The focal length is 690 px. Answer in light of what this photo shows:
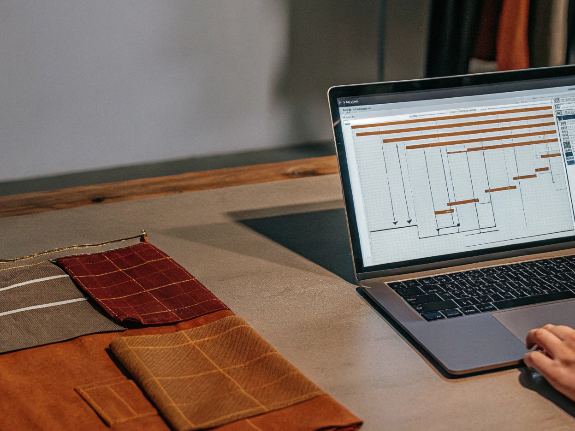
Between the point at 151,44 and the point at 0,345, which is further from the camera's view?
the point at 151,44

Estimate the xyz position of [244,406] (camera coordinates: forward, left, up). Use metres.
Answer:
(0.65, 0.04, -0.18)

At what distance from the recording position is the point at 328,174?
1.37 meters

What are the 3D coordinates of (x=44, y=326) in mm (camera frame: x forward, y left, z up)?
(790, 273, -125)

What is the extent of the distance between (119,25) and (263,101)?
71 centimetres

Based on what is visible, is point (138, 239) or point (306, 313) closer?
point (306, 313)

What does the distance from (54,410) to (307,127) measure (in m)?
2.75

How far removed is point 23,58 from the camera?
2748 millimetres

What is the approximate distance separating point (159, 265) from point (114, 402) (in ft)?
1.01

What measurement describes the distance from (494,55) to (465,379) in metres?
1.98

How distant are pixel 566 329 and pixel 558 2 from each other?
1823 mm

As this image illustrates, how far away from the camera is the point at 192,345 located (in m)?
0.76

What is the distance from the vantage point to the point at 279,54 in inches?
123

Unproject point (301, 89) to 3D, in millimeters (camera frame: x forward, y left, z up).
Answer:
(3233, -65, 587)

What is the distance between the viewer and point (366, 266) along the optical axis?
909 millimetres

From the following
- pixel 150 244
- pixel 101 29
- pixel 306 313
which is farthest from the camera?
pixel 101 29

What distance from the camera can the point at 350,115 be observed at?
0.95m

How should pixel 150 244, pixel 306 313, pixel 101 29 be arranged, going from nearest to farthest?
1. pixel 306 313
2. pixel 150 244
3. pixel 101 29

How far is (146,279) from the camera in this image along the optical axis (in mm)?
915

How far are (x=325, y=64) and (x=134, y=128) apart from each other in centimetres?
92

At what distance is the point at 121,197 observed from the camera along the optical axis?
1.25 meters

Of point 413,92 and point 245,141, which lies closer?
point 413,92

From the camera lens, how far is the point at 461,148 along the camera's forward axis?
97cm
